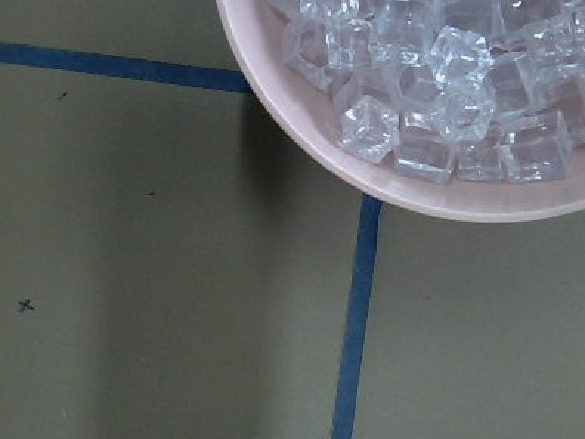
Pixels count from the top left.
Q: Who's farther from the camera here, the spot at (491,340) or the spot at (576,58)?
A: The spot at (491,340).
Q: How far does the camera sit from the spot at (80,18)?
A: 35.1 cm.
Q: Depth to the spot at (9,117), please.
A: 35.9 cm.
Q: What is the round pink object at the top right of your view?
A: It is a bowl filled with clear, cube-like chunks.
Q: closer one? the pink bowl at pixel (508,198) / the spot at (37,223)
A: The pink bowl at pixel (508,198).
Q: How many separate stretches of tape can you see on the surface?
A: You can see two stretches of tape.
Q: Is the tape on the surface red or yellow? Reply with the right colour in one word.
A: Blue
